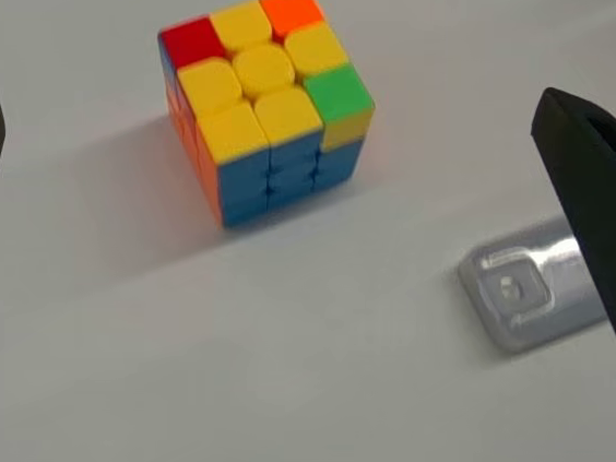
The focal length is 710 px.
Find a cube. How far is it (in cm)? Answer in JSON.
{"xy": [270, 105], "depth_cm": 22.5}
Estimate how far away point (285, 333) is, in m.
0.247
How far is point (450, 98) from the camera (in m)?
0.291
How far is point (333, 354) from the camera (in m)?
0.244
